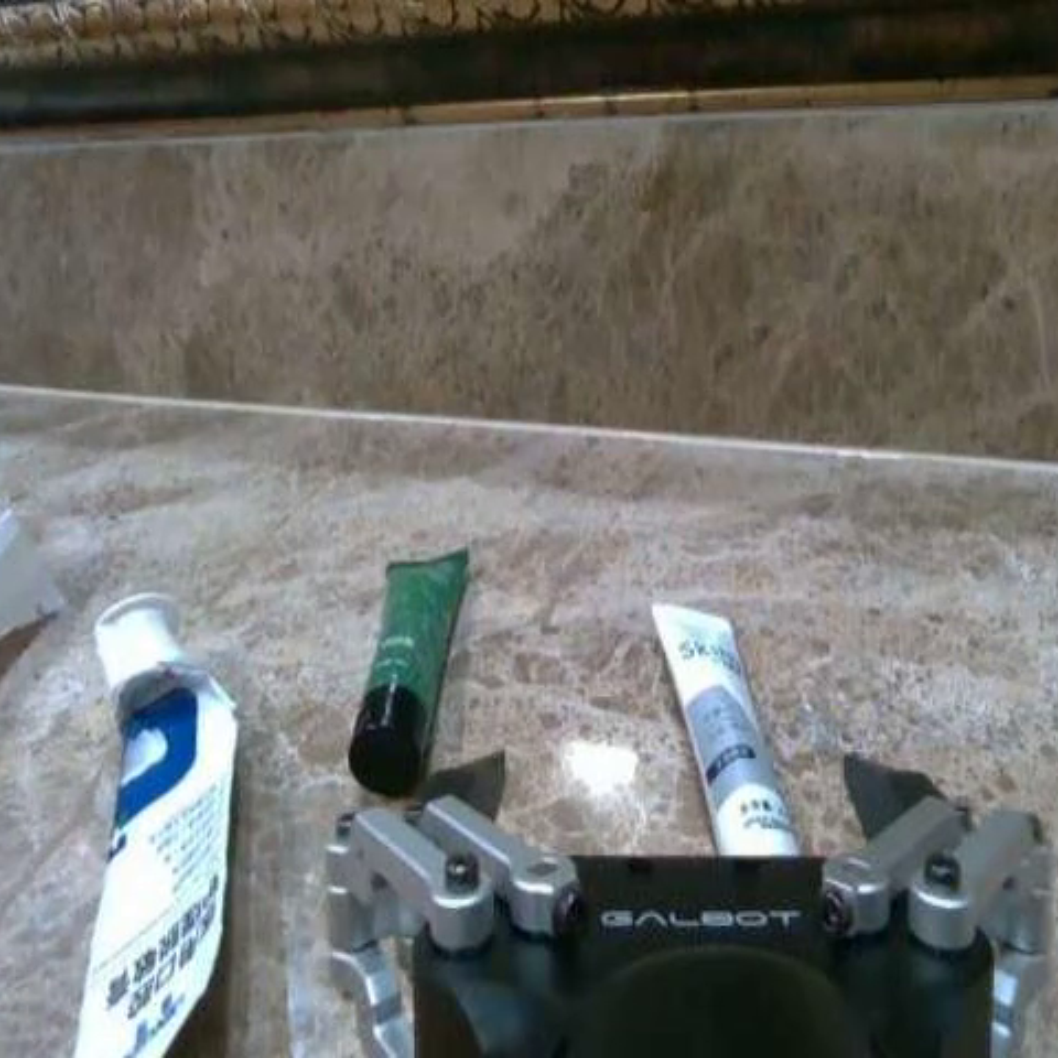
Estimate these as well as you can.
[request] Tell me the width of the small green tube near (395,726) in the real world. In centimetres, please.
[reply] 2.5 cm
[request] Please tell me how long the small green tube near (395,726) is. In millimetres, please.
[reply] 89 mm
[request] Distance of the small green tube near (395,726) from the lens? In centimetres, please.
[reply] 24.1 cm
